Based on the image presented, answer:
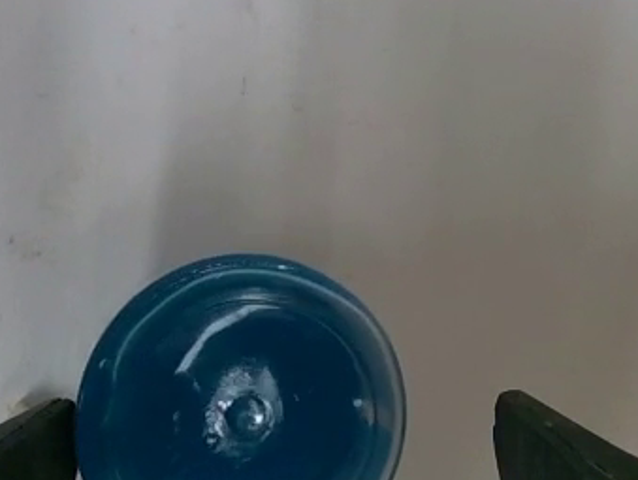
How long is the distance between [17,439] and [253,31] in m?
0.13

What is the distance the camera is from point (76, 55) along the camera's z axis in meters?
0.20

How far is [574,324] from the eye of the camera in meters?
0.23

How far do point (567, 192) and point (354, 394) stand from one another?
125mm

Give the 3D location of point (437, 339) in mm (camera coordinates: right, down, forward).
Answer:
(36, 30, 223)

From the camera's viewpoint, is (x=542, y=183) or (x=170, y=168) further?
(x=542, y=183)

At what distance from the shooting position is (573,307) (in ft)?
0.77

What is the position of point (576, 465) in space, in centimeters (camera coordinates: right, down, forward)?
(3.6, 3.1, 10.1)

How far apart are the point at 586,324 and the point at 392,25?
0.11 m

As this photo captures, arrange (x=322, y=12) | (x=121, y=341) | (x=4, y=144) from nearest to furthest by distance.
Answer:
1. (x=121, y=341)
2. (x=4, y=144)
3. (x=322, y=12)

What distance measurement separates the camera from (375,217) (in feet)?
0.72

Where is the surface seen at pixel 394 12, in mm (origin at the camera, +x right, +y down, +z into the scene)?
(22, -65, 222)

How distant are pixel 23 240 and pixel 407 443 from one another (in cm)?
12.3

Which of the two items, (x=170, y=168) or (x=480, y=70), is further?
(x=480, y=70)

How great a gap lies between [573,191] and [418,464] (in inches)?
3.84

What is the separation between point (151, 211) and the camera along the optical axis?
0.665 ft

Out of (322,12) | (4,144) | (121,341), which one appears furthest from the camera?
(322,12)

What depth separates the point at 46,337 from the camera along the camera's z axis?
194 millimetres

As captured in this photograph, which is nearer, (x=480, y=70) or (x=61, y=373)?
(x=61, y=373)

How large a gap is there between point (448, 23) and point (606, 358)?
0.12 metres

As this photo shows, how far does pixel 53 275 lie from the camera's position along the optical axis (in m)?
0.20

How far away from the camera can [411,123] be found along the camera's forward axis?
0.22 m

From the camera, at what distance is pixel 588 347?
0.23 meters
